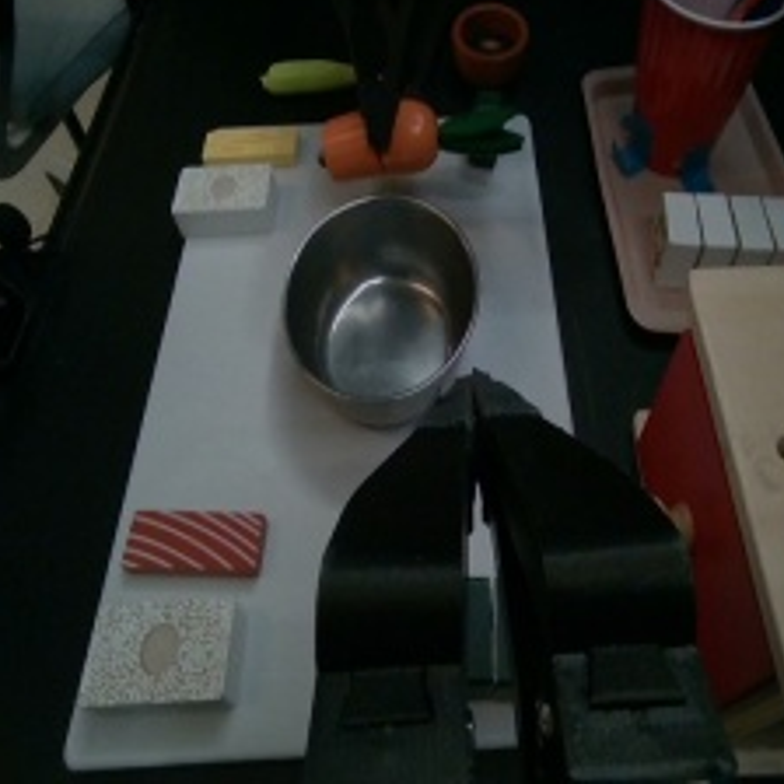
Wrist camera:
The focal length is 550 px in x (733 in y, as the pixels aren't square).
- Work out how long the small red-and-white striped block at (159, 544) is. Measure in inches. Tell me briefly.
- Around 2.9 inches, longest side.
